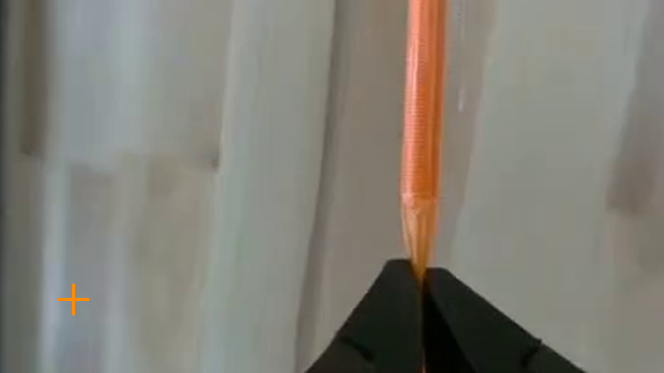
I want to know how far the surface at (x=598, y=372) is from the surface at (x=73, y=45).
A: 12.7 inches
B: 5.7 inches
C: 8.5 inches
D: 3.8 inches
C

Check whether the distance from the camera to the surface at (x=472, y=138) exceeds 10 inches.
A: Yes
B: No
B

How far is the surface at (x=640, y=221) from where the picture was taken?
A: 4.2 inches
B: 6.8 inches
B

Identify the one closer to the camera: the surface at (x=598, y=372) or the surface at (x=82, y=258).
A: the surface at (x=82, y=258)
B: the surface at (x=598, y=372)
B

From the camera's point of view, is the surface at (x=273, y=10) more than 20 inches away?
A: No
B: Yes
A

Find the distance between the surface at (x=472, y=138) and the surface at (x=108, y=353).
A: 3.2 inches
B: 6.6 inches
B

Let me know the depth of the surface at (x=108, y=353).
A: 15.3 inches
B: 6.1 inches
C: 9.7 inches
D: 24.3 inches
C

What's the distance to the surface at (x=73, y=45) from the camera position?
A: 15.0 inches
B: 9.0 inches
B

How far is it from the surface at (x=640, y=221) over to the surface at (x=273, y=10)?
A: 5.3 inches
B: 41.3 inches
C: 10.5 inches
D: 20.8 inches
A

